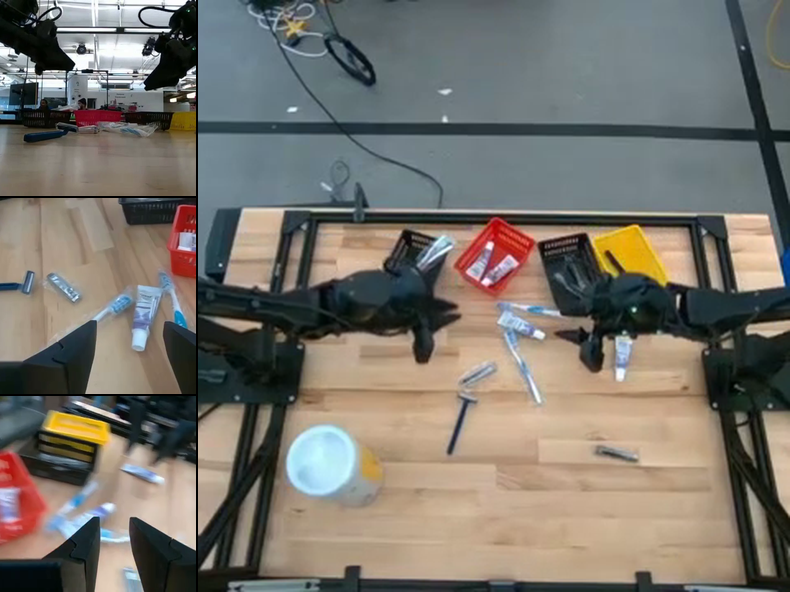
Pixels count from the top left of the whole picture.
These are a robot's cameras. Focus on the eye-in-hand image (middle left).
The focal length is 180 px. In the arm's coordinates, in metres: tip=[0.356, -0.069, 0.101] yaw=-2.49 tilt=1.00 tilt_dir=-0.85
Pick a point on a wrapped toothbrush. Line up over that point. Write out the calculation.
Wrapped toothbrush: pixel (112, 307)
Going straight down, the gripper lands at: (137, 371)
Gap right in the picture ≈ -0.028 m
Gap up in the picture ≈ 0.078 m
Picture right, in the arm's axes = (cos(yaw), sin(yaw)) = (cos(-2.49), sin(-2.49)) = (-0.795, -0.606)
Picture up, in the arm's axes = (-sin(yaw), cos(yaw)) = (0.606, -0.795)
Move = gap right · picture right + gap up · picture up = -0.028 · (-0.795, -0.606) + 0.078 · (0.606, -0.795) = (0.070, -0.045) m
Target = tip + move = (0.356, -0.069) + (0.070, -0.045) = (0.426, -0.114) m
Distance to move = √(0.070² + (-0.045)²) = 0.083 m
Lined up already (within 0.02 m)? 0.083 ≥ 0.02, so no
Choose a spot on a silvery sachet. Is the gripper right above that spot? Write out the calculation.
Silvery sachet: pixel (63, 288)
Going straight down, the gripper lands at: (137, 371)
Gap right in the picture ≈ -0.103 m
Gap up in the picture ≈ 0.119 m
Picture right, in the arm's axes = (cos(yaw), sin(yaw)) = (cos(-2.49), sin(-2.49)) = (-0.795, -0.606)
Picture up, in the arm's axes = (-sin(yaw), cos(yaw)) = (0.606, -0.795)
Move = gap right · picture right + gap up · picture up = -0.103 · (-0.795, -0.606) + 0.119 · (0.606, -0.795) = (0.154, -0.032) m
Target = tip + move = (0.356, -0.069) + (0.154, -0.032) = (0.510, -0.101) m
Distance to move = √(0.154² + (-0.032)²) = 0.157 m
Lined up (within 0.02 m)? 0.157 ≥ 0.02, so no
